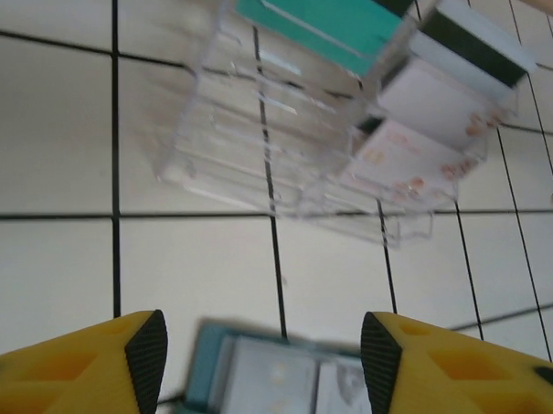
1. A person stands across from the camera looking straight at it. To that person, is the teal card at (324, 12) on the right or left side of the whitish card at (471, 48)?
Right.
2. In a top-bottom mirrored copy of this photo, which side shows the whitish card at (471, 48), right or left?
Right.
